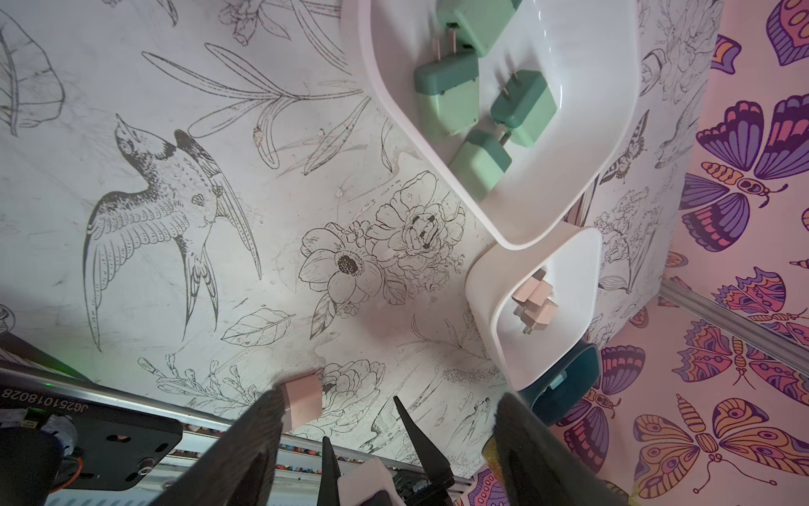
the teal plug @ (523, 109) left or right of hand: right
the teal box @ (478, 165) along-axis offset from the jaw tips: 18 centimetres
lateral correction for the teal box @ (478, 165): right
the teal box @ (478, 165) vertical displacement from gripper boresight, wrist camera: up 4 centimetres
